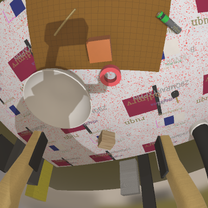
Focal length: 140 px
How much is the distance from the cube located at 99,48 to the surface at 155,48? Close to 0.138 metres.
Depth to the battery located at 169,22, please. It's roughly 0.231 metres from the lens.
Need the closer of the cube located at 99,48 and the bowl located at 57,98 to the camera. The cube, by the look of it.
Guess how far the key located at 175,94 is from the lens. The camera is 0.372 metres from the key located at 175,94.
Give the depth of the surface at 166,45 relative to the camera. 0.283 metres or so.
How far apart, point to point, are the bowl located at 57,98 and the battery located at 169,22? Just about 0.366 metres.
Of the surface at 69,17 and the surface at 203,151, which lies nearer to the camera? The closer one is the surface at 69,17.
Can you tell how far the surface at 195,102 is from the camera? Close to 0.387 metres.
